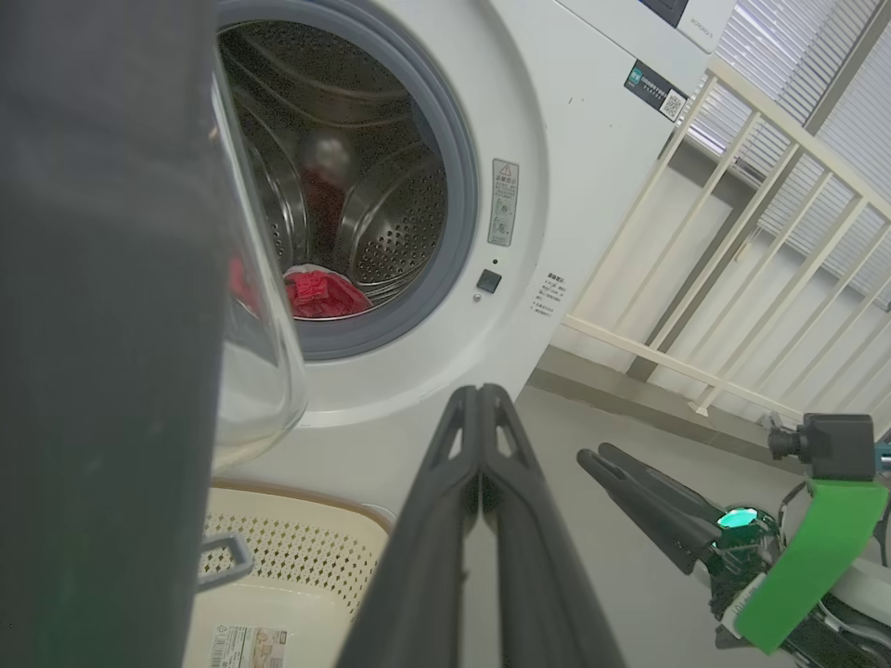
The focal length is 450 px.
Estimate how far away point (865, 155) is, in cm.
146.0
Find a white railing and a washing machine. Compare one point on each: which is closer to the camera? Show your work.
White railing: pixel (844, 381), depth ~ 176.0 cm
Washing machine: pixel (460, 119), depth ~ 38.5 cm
Depths: 38.5 < 176.0
Closer: washing machine
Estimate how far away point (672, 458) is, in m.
1.483
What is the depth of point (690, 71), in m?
0.369
